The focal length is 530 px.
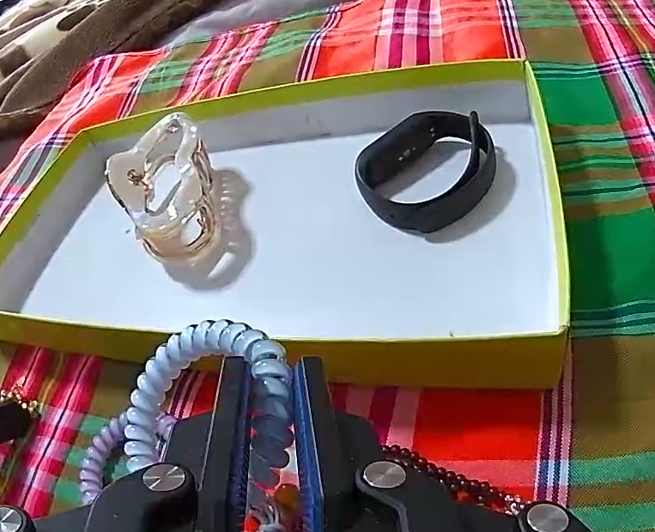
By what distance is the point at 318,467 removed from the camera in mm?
84

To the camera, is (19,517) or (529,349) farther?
(529,349)

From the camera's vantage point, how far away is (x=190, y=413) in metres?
0.192

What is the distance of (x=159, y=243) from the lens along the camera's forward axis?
0.744 feet

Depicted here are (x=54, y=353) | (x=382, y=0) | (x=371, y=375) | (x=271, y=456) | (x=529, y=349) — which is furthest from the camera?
(x=382, y=0)

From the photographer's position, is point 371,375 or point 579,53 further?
point 579,53

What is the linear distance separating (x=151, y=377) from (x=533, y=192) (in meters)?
0.169

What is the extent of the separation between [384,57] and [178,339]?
0.791 ft

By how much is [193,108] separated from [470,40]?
0.578 ft

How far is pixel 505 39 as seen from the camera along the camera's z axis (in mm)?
294

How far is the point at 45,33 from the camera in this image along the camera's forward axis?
0.776 meters

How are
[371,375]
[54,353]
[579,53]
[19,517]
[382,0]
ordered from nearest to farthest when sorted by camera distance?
[19,517] < [371,375] < [54,353] < [579,53] < [382,0]

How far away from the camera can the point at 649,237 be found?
18.4 cm

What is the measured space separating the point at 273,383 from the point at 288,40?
310 millimetres

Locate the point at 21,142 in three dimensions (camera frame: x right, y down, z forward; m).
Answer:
(-0.337, -0.136, 0.505)

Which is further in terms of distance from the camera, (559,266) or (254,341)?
(559,266)

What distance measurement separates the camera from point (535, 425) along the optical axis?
0.156 metres

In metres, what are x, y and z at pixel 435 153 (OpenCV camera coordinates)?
(0.053, -0.054, 0.248)

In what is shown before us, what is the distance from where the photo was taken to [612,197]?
0.203 m

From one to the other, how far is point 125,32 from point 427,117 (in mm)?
477

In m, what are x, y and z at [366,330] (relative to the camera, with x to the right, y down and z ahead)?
(0.015, 0.024, 0.194)

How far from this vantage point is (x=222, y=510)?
7.2 centimetres

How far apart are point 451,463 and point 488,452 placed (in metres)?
0.012
